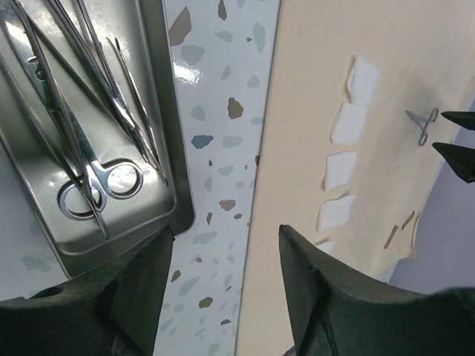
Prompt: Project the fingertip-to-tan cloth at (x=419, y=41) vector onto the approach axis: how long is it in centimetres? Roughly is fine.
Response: Roughly 32 centimeters.

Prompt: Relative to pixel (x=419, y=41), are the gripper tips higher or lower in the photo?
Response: In the photo, the gripper tips appear lower than pixel (x=419, y=41).

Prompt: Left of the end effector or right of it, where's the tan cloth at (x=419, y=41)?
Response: It's right for the tan cloth at (x=419, y=41).

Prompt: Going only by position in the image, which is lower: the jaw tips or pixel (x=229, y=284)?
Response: In the image, pixel (x=229, y=284) appears lower than the jaw tips.

